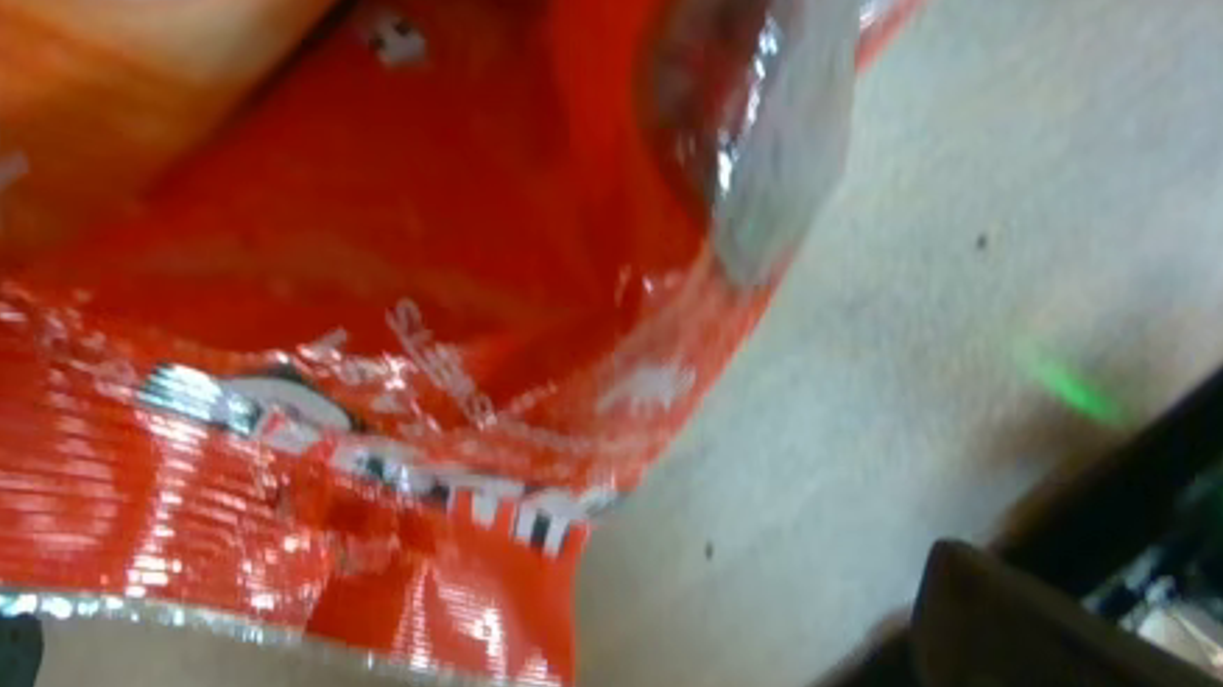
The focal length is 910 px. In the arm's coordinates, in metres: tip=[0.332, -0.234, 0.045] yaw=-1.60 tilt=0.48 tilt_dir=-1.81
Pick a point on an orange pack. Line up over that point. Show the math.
Orange pack: pixel (328, 389)
Going straight down, the gripper lands at: (412, 494)
Gap right in the picture ≈ -0.010 m
Gap up in the picture ≈ 0.024 m
Picture right, in the arm's axes = (cos(yaw), sin(yaw)) = (cos(-1.60), sin(-1.60)) = (-0.029, -1.000)
Picture up, in the arm's axes = (-sin(yaw), cos(yaw)) = (1.000, -0.029)
Move = gap right × picture right + gap up × picture up = -0.010 × (-0.029, -1.000) + 0.024 × (1.000, -0.029) = (0.024, 0.009) m
New position = tip + move = (0.332, -0.234) + (0.024, 0.009) = (0.356, -0.225) m
Distance to move = √(0.024² + 0.009²) = 0.026 m
Already lined up (within 0.02 m)? 0.026 ≥ 0.02, so no
